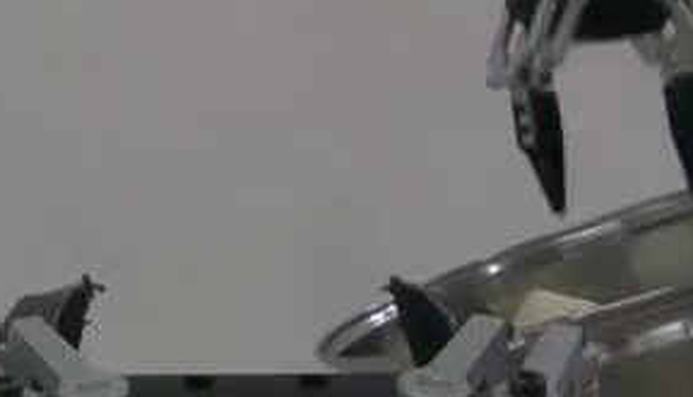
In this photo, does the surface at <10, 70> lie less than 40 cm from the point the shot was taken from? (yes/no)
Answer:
No
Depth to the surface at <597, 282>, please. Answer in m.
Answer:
That's 0.54 m.
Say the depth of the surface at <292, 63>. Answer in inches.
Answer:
I'd estimate 28 in.
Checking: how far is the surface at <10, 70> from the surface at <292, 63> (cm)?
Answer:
Looks like 24 cm.
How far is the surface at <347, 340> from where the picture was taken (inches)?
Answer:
It's about 17 in away.
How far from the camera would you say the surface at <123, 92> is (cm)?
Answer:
65 cm from the camera.
